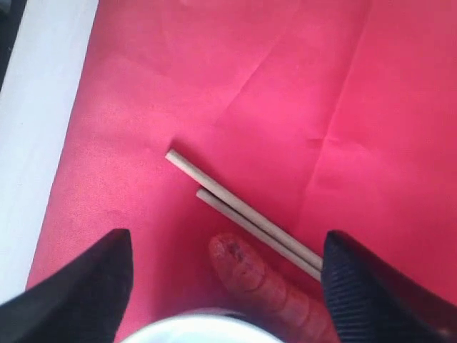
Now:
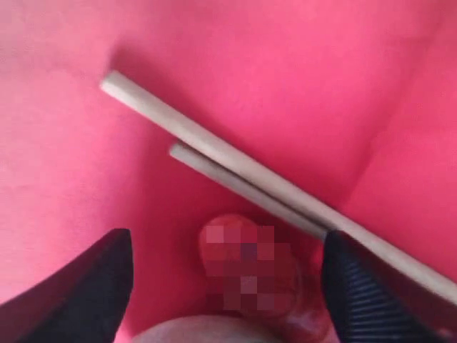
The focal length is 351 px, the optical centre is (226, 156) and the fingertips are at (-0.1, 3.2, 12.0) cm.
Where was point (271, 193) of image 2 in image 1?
[252, 221]
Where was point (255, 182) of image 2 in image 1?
[243, 214]
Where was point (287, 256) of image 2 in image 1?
[260, 257]
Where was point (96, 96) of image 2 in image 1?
[162, 162]
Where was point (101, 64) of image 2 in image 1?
[166, 146]
